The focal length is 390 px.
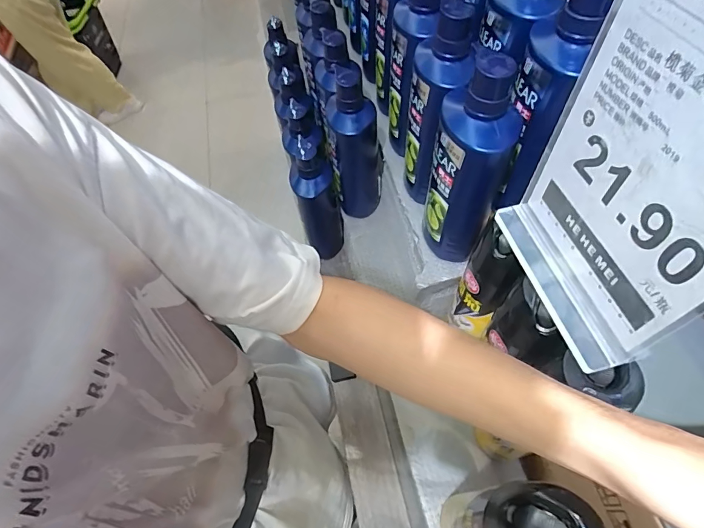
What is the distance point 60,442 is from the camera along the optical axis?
0.680ft

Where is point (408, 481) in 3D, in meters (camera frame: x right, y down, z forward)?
(0.076, 0.293, 0.529)

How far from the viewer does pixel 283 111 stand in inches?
26.61

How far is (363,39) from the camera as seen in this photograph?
62.4 centimetres

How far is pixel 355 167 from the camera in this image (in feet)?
1.91

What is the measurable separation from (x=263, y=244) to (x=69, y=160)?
0.13m

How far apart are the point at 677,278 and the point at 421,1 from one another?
379 mm

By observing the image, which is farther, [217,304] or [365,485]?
[365,485]

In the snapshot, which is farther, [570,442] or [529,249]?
[529,249]

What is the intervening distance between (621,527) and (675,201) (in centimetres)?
30.5

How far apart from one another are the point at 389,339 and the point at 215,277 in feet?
0.41

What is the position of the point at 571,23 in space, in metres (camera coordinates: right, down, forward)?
(0.171, -0.188, 0.306)

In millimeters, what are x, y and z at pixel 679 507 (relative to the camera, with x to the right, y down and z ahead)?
(139, 103, 166)

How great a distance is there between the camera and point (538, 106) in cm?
34.3

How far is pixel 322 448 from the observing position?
1.649ft

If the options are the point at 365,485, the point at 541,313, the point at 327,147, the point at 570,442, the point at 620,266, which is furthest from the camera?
the point at 327,147

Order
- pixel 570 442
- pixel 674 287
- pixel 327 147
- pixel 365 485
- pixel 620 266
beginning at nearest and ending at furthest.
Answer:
pixel 570 442, pixel 674 287, pixel 620 266, pixel 365 485, pixel 327 147

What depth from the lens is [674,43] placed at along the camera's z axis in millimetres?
186

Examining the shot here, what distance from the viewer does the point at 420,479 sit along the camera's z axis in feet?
1.61

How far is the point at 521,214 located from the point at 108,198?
315 mm

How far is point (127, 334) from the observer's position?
0.25m

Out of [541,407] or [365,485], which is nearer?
[541,407]

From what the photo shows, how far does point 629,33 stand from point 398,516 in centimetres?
54.6
